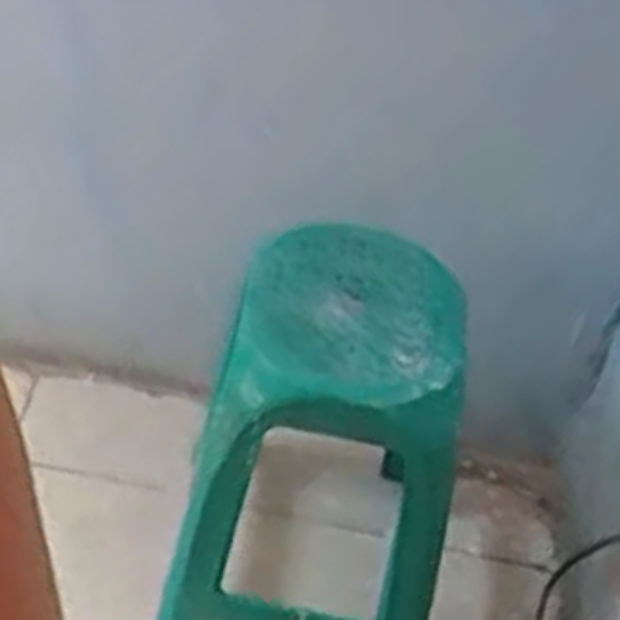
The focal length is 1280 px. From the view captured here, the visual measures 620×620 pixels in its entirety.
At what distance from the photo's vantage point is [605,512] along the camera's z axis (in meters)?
1.643

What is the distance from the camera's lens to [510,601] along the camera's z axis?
175.2 cm

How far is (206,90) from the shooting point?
184.2cm

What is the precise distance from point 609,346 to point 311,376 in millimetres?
551

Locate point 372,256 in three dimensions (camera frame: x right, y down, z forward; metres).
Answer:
(0.070, -0.061, 1.465)

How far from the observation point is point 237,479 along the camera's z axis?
4.617 feet

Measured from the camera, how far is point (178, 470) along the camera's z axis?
1845mm

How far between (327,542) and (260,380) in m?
0.429

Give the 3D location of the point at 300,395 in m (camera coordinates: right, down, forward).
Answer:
(-0.011, 0.090, 1.352)

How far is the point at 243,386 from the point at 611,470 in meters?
0.515

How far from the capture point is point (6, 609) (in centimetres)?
30.8

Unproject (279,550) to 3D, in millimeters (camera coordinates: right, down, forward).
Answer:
(-44, 330, 1771)

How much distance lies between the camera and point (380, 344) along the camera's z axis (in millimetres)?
1380

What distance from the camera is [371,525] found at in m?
1.728

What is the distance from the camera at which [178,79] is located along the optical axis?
1.835 meters

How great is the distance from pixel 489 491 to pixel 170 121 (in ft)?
2.280

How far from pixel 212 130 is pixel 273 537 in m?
0.588
